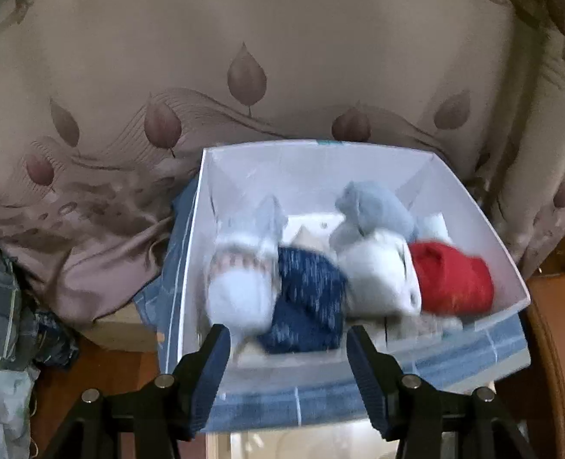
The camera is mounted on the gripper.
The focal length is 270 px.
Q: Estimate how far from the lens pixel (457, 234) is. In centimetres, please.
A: The photo places pixel (457, 234) at a depth of 28 cm.
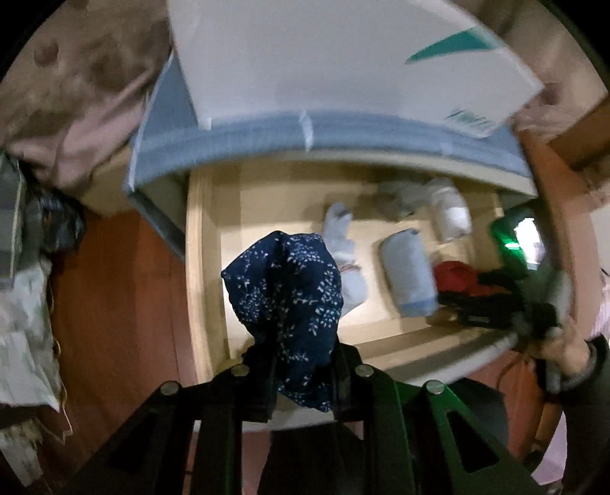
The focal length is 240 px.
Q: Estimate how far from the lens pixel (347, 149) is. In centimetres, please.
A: The photo places pixel (347, 149) at a depth of 16 cm.
